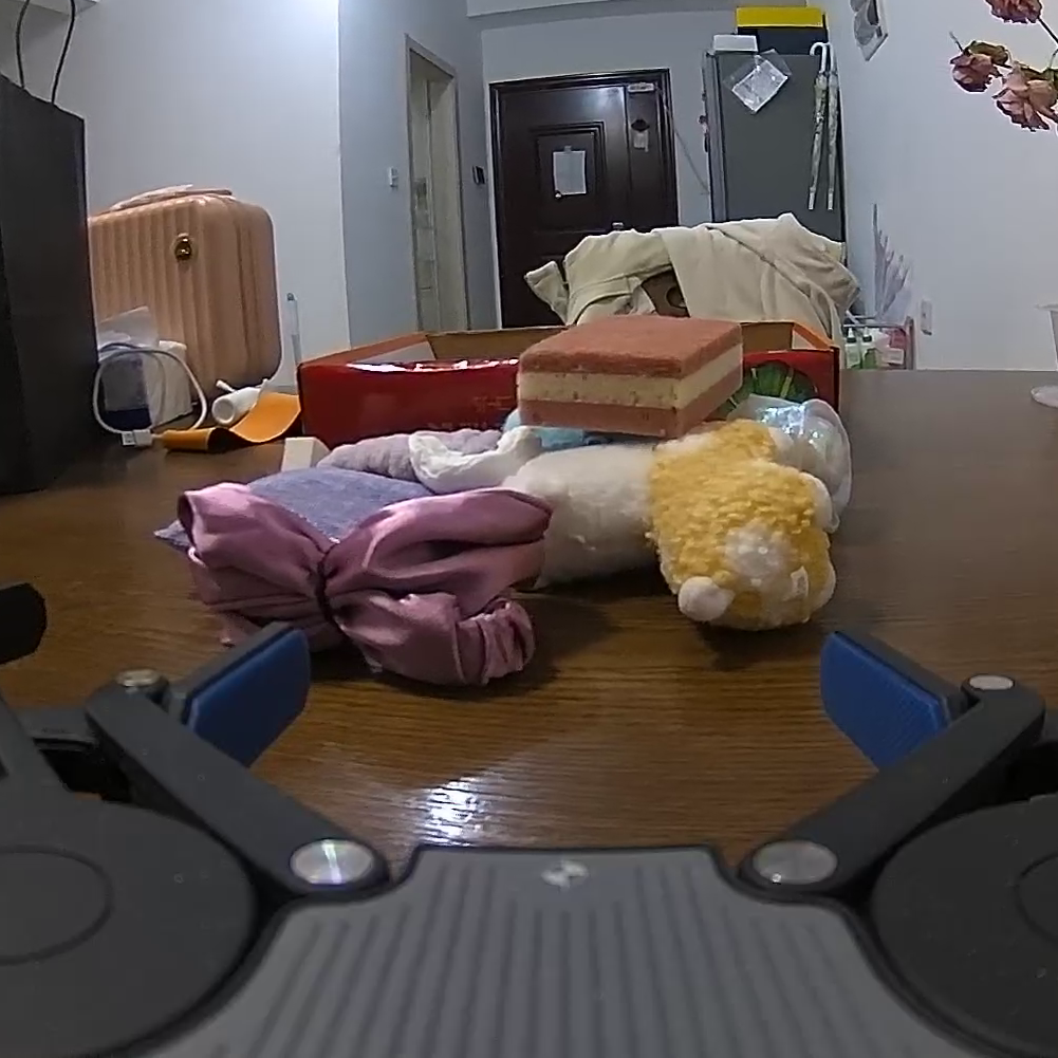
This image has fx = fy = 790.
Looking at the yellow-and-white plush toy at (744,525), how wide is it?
Looks like 0.061 m.
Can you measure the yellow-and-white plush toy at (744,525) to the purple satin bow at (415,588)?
They're about 0.101 m apart.
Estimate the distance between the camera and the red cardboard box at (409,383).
About 0.464 m from the camera.
